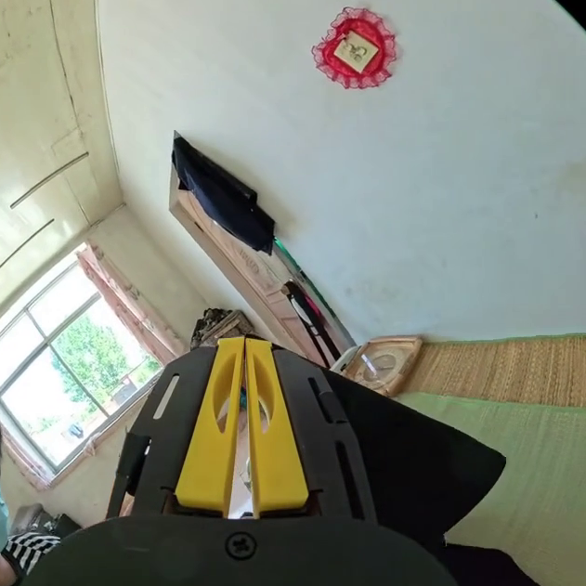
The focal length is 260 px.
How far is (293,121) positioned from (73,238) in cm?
319.2

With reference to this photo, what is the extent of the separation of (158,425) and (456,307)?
99.1cm

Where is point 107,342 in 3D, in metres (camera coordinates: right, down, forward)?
(-2.329, 0.538, 2.707)

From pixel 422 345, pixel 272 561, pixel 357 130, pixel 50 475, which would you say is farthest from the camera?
pixel 50 475

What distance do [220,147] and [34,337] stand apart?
3.275 metres

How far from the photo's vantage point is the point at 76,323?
2.564 m

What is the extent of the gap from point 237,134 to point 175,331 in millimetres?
2416

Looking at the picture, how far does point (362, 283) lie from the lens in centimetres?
112.4

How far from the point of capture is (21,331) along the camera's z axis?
6.941 feet

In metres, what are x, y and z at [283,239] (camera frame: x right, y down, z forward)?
(-0.041, -0.267, 1.304)

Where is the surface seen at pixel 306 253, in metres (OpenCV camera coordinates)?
(0.064, -0.186, 1.261)

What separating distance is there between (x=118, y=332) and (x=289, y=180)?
2.929 m

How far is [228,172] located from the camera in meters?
1.231

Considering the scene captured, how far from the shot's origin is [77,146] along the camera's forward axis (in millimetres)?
1618

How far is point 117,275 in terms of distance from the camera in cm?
269.6

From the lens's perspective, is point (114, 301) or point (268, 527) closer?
point (268, 527)

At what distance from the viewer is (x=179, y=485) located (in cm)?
4.9

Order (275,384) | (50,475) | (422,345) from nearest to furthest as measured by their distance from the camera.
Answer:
(275,384) → (422,345) → (50,475)

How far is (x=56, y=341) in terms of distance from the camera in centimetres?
237.7

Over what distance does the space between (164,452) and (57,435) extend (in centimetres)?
390.8

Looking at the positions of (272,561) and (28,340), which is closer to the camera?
(272,561)

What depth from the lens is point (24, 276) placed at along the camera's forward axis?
2073 millimetres

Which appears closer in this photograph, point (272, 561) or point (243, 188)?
point (272, 561)
